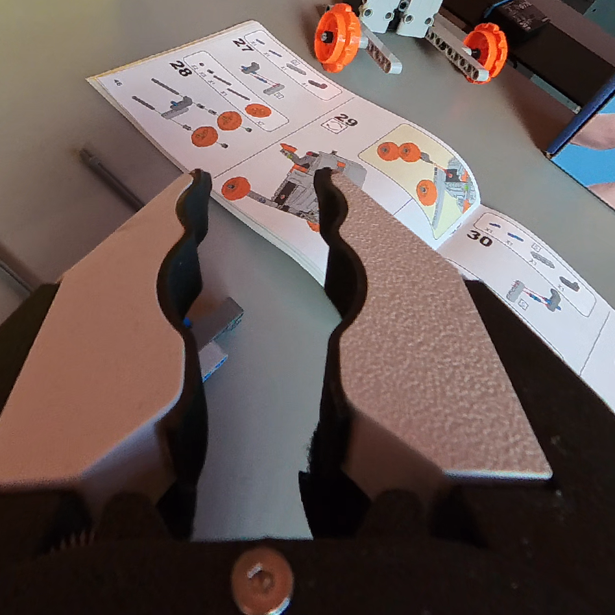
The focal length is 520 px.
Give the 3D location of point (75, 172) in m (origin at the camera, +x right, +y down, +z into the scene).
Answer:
(-0.103, -0.062, 0.218)

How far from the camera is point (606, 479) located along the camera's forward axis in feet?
0.230

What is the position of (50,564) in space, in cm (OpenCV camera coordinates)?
(-2.6, 2.4, 5.5)

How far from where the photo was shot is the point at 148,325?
8.5 centimetres

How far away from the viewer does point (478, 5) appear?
1.415 ft

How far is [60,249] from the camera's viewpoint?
200 mm

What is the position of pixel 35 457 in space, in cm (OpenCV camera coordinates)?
(-3.4, 1.8, 6.7)

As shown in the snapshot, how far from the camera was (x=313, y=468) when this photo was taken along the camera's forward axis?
0.197 meters

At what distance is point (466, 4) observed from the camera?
1.392ft

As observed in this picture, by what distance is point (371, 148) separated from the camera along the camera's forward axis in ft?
0.882

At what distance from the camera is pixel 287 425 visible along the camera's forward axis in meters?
0.201

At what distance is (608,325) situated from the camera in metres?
0.279
